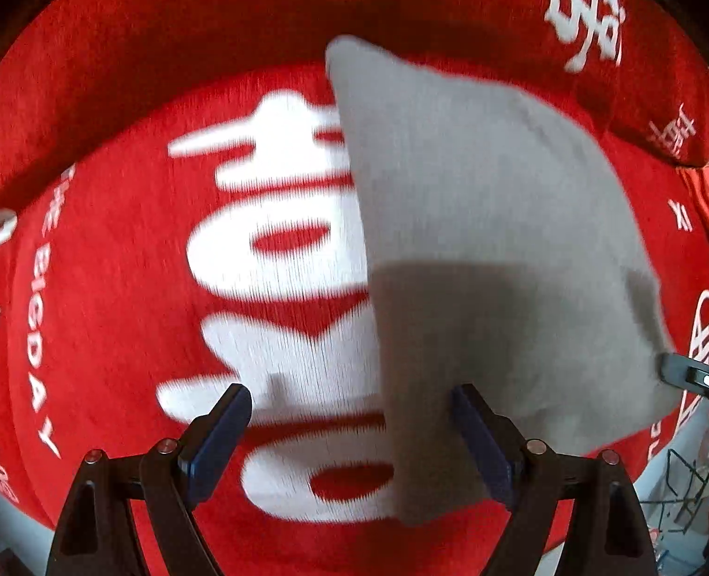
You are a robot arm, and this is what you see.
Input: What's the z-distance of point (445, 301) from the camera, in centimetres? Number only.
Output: 13
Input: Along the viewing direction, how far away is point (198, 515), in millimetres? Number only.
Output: 113
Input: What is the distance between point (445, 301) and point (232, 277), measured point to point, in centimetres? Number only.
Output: 11
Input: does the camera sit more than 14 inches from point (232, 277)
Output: nope
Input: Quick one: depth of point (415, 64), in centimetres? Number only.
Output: 20
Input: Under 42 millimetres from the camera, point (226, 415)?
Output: nope
